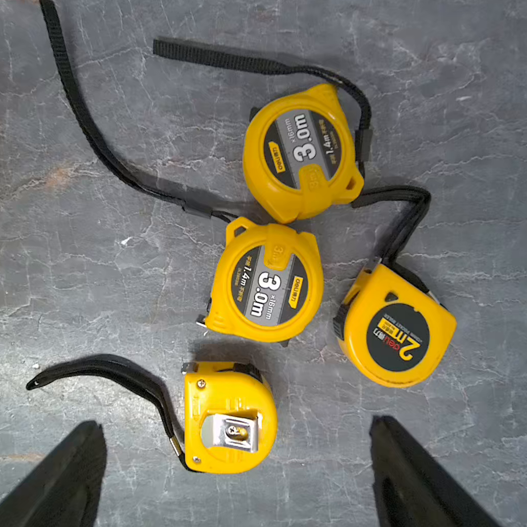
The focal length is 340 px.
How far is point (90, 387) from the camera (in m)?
0.220
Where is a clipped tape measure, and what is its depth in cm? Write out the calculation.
Pixel: (266, 292)
Opposite edges: (251, 339), (285, 226)
Size in pixels = √((285 − 251)² + (339 − 226)²) = 118 px
True size ≈ 6.0 cm
Depth = focal length × true size ÷ size in pixels = 340 × 6.0 ÷ 118 = 17.3 cm
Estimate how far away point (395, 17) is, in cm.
20.4
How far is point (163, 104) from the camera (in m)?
0.208
